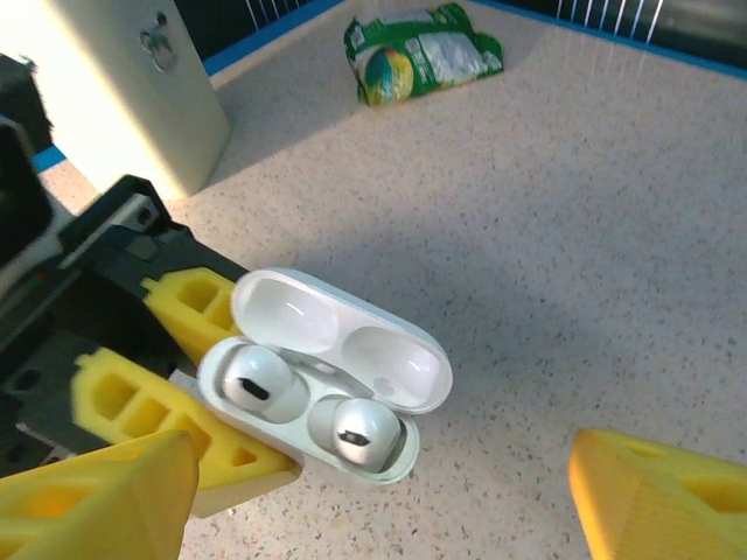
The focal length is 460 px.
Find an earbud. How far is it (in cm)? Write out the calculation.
Pixel: (260, 384)
Endpoints: (230, 364), (305, 409)
Span in pixels = √((305 - 230)² + (409 - 364)²) = 87 px
Actual span ≈ 2.2 cm
Distance = focal length × actual span / span in pixels = 460 × 2.2 / 87 = 11.6 cm
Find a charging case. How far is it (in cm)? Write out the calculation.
Pixel: (348, 349)
Endpoints: (235, 336), (412, 420)
Span in pixels = √((412 - 235)² + (420 - 336)²) = 196 px
Actual span ≈ 5.2 cm
Distance = focal length × actual span / span in pixels = 460 × 5.2 / 196 = 12.2 cm
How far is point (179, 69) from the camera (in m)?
0.400
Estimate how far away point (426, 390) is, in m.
0.115
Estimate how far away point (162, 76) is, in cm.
38.1
